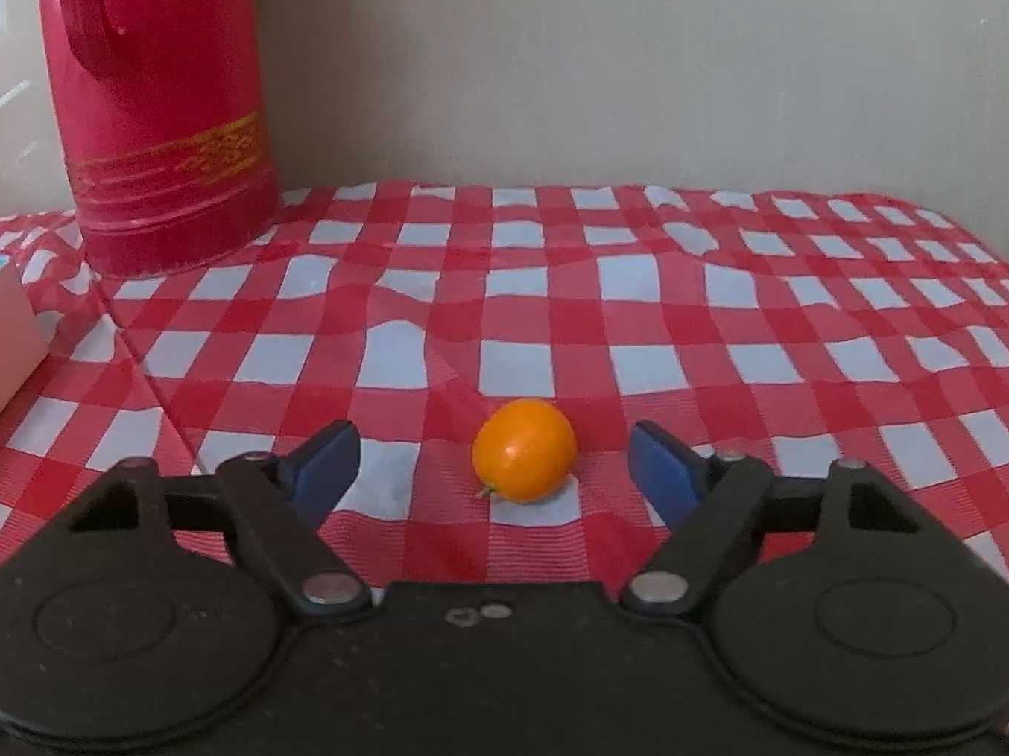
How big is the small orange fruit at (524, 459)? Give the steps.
Physical size ~ 3.2 cm
Endpoints: (524, 398), (524, 502)
Size in the image = 502 - 398 = 104 px
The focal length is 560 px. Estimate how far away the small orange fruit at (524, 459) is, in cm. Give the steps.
Depth = focal length * physical size / size in the image = 560 * 3.2 / 104 = 17.2 cm
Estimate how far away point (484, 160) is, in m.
0.412
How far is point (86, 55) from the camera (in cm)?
20.4
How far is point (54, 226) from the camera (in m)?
0.348
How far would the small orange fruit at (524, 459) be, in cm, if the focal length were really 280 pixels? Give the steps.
Depth = focal length * physical size / size in the image = 280 * 3.2 / 104 = 8.6 cm
